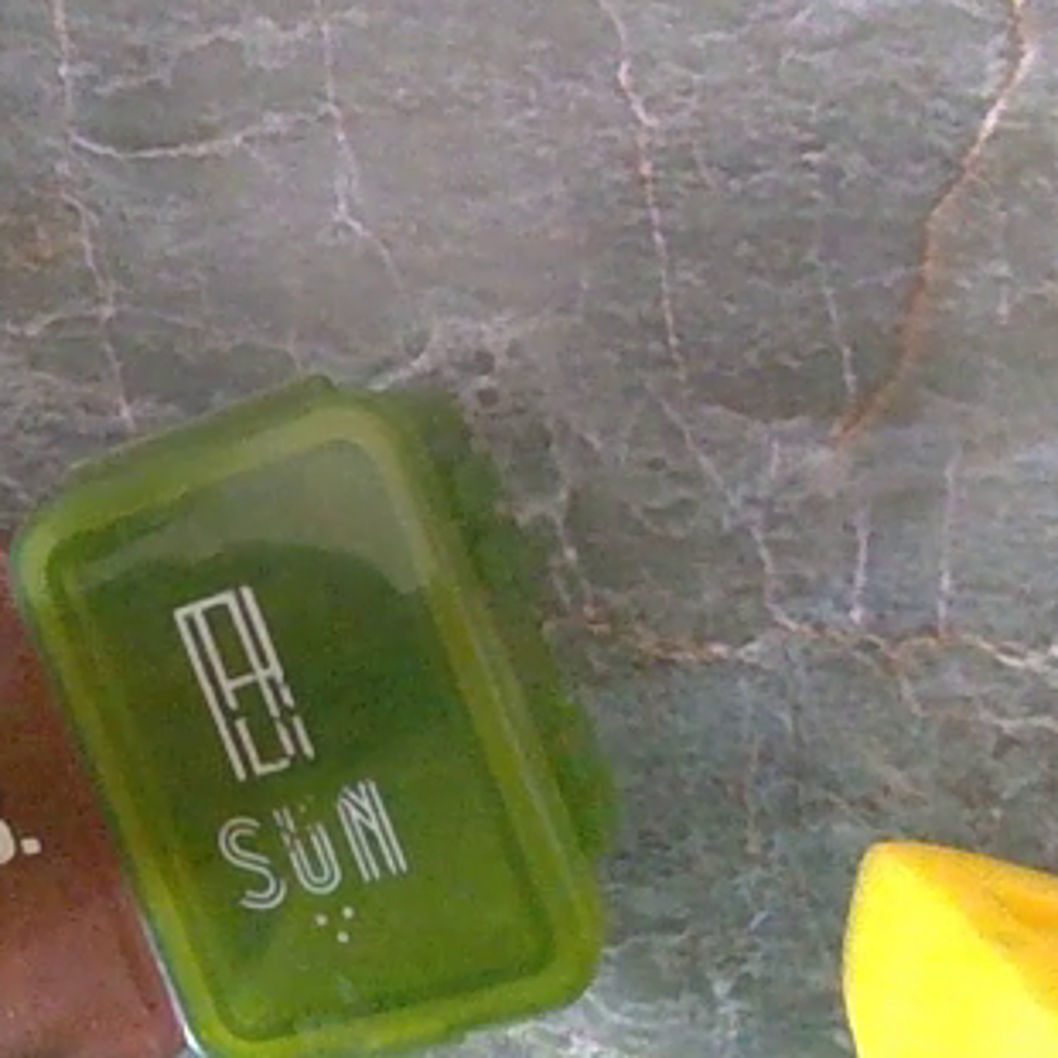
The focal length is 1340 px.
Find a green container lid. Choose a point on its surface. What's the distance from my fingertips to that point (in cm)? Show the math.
Where the fingertips would meet: pixel (384, 907), depth ≈ 9.3 cm
Green container lid: pixel (278, 605), depth ≈ 8.2 cm
Ahead = object depth − fingertip depth = 8.2 − 9.3 = -1.1 cm
Right of the fingertips ≈ -0.7 cm
Down from the fingertips ≈ -2.3 cm
Straight-line distance = √(ahead² + right² + down²) = √((-1.1)² + (-0.7)² + (-2.3)²) = 2.6 cm
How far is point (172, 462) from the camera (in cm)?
8.4
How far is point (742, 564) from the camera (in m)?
0.099
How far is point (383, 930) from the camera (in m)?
0.083
